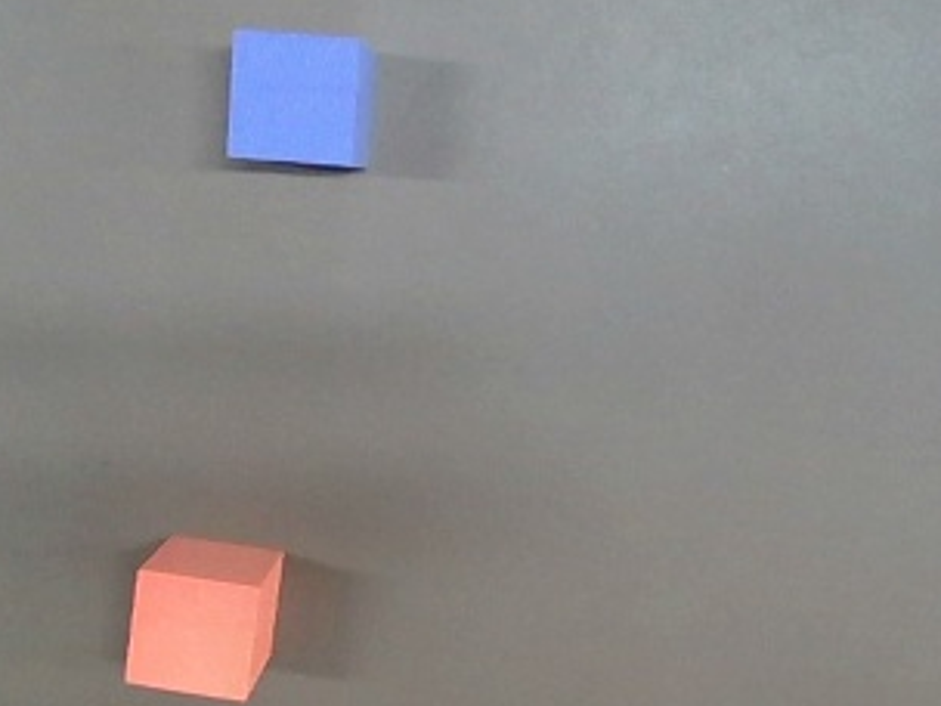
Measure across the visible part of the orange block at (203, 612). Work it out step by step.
Real span: about 7.4 cm
Edge pixels: (192, 691), (213, 544)
Span in pixels = sqrt((213 - 192)^2 + (691 - 544)^2) = 148 px
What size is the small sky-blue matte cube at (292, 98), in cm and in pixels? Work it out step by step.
Real span: about 6.8 cm
Edge pixels: (229, 93), (374, 105)
Span in pixels = sqrt((374 - 229)^2 + (105 - 93)^2) = 145 px
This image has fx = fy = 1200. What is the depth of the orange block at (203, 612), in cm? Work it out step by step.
Distance = focal length * real span / span in pixels = 1200 * 7.4 / 148 = 60.0 cm
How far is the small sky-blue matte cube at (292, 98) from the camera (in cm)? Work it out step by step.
Distance = focal length * real span / span in pixels = 1200 * 6.8 / 145 = 56.3 cm
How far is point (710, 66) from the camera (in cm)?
61.5
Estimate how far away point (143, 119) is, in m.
0.623
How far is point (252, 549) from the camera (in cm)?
64.7
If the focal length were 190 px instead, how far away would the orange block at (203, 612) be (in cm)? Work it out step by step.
Distance = focal length * real span / span in pixels = 190 * 7.4 / 148 = 9.5 cm
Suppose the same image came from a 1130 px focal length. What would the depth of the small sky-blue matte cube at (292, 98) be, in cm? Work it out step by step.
Distance = focal length * real span / span in pixels = 1130 * 6.8 / 145 = 53.0 cm
